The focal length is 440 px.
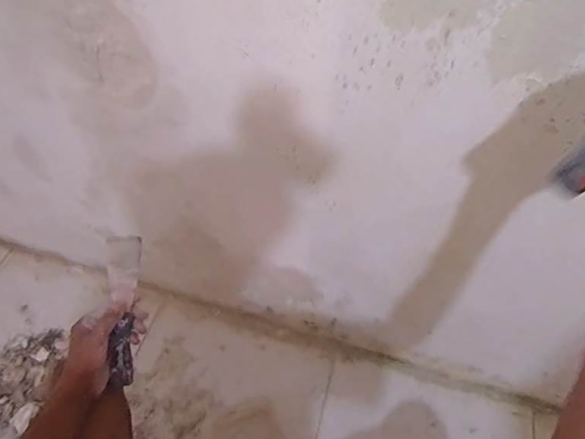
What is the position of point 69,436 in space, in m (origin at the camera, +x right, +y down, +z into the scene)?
(-0.271, 0.264, 0.539)

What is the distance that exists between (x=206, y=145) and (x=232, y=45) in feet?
0.540

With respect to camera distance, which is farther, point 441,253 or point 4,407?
point 4,407

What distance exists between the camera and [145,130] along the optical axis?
606 millimetres

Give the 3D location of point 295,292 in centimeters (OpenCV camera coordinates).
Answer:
(0.5, 13.7, 82.8)

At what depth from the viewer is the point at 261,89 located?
1.618ft

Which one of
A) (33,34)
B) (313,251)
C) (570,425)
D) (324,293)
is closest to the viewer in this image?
(570,425)

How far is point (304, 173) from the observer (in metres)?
0.572

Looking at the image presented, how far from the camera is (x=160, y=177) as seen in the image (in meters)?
0.666

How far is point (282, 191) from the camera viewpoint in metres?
0.620

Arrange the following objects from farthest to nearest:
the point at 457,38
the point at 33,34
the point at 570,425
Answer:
1. the point at 33,34
2. the point at 457,38
3. the point at 570,425

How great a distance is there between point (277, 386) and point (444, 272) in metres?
0.442

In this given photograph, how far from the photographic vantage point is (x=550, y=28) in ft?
1.173

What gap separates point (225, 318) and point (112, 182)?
16.28 inches

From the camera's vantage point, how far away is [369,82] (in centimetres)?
44.3

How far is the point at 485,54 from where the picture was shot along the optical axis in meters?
0.389

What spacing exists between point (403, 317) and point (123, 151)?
0.537 meters

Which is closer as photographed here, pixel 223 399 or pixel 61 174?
pixel 61 174

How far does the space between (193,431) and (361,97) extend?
0.710 meters

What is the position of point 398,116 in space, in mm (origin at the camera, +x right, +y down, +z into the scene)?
(109, -107, 460)

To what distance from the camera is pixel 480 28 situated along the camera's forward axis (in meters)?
0.374

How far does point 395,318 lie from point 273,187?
0.362 m

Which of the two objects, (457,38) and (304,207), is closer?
(457,38)
